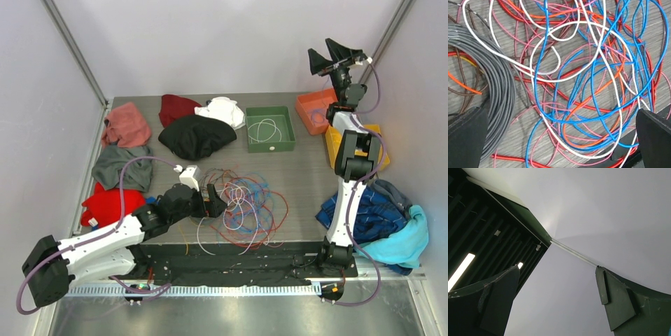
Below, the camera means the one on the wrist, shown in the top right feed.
Input: For this image, is the camera closer to point (460, 69) or not, when compared with point (630, 32)? Reply YES or NO.
Output: YES
Input: For this image, is the camera closer to point (627, 157) or not, when compared with point (456, 92)? Reply YES or NO.
Output: NO
Input: For this image, is the camera closer to point (503, 81) or not, when compared with point (631, 3)? Reply YES or NO.
Output: YES
Input: Distance of point (642, 62) from the lens?
Output: approximately 329 mm
Input: Estimate the true distance between point (631, 3) and point (627, 157).
Output: approximately 196 mm
Input: Can you measure point (642, 62) to point (630, 32)?
Output: approximately 42 mm
